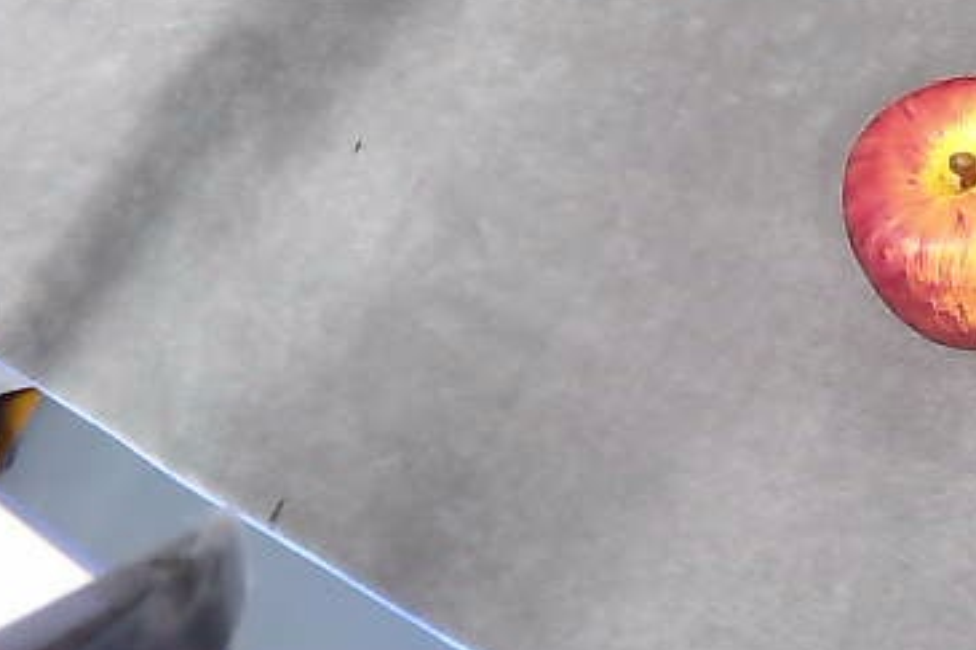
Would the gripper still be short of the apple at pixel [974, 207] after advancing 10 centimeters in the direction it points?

yes

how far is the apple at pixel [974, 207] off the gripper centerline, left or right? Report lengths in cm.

right by 8.1 centimeters

